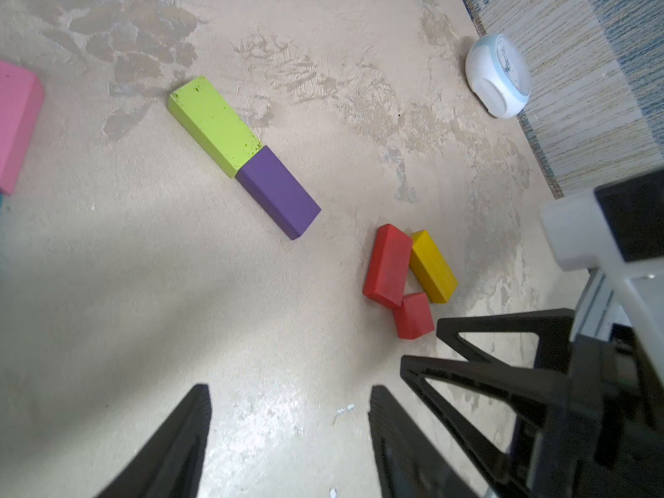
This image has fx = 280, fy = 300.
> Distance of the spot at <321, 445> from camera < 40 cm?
yes
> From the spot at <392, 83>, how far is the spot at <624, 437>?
approximately 31.9 cm
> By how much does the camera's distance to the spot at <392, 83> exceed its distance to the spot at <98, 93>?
approximately 17.5 cm
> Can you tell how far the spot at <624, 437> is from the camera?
approximately 12.7 cm
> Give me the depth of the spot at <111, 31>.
approximately 16.1 cm
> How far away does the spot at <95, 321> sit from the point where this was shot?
approximately 12.9 cm
